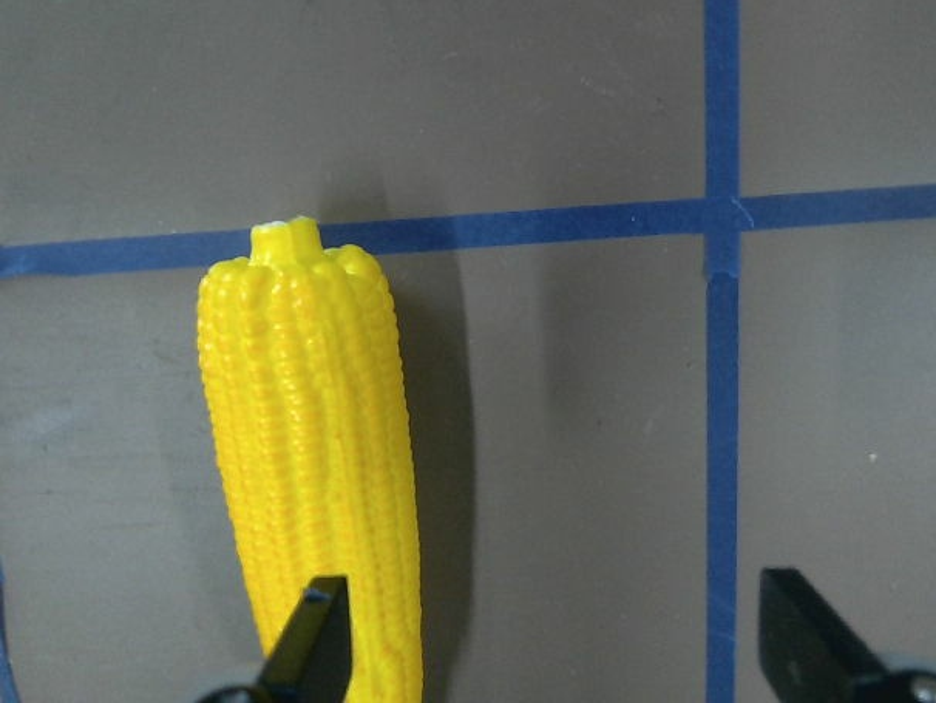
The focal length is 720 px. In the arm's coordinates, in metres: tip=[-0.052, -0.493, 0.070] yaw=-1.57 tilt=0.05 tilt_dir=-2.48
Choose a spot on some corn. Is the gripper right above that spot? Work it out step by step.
Corn: pixel (300, 363)
Spot straight below the gripper: (530, 491)
Error right in the picture ≈ -0.057 m
Error up in the picture ≈ 0.050 m
Picture right, in the arm's axes = (cos(yaw), sin(yaw)) = (cos(-1.57), sin(-1.57)) = (0.001, -1.000)
Picture up, in the arm's axes = (-sin(yaw), cos(yaw)) = (1.000, 0.001)
Move = error right × picture right + error up × picture up = -0.057 × (0.001, -1.000) + 0.050 × (1.000, 0.001) = (0.050, 0.057) m
Goal = tip + move = (-0.052, -0.493) + (0.050, 0.057) = (-0.002, -0.436) m
Length of the move = √(0.050² + 0.057²) = 0.076 m
Lined up (within 0.02 m)? 0.076 ≥ 0.02, so no
